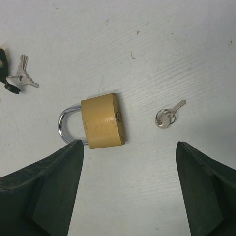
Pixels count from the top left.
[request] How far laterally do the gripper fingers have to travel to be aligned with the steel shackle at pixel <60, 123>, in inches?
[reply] For the steel shackle at pixel <60, 123>: 4.0 in to the left.
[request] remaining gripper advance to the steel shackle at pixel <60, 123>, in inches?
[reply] 4.4 in in the pointing direction.
